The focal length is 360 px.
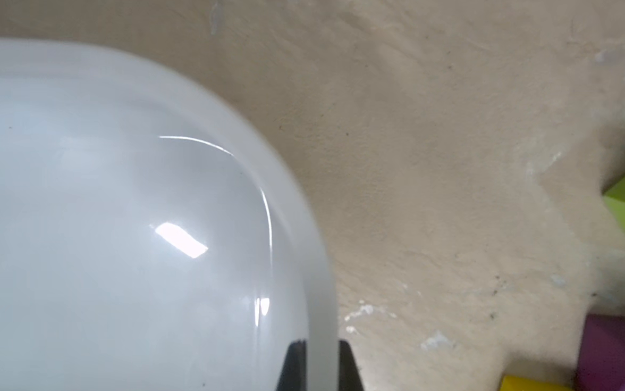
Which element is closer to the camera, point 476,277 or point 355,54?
point 355,54

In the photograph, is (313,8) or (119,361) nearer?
(313,8)

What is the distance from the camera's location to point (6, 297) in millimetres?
131

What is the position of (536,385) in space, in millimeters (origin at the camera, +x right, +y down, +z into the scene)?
(87, 68, 145)

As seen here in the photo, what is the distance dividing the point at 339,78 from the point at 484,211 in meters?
0.071

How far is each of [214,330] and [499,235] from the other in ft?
0.356

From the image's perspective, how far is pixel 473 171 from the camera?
0.420ft

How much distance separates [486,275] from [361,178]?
0.060m

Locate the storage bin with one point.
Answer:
(301, 243)

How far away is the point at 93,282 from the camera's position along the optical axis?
129 mm

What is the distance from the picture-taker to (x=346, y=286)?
0.451 feet

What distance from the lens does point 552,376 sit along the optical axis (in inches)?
5.83

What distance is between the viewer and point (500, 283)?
13.9 cm

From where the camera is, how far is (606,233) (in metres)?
0.135

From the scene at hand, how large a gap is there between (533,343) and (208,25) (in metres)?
0.165

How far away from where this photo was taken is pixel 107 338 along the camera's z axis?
134 mm

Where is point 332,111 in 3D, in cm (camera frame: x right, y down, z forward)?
(0.7, -2.8, 12.2)
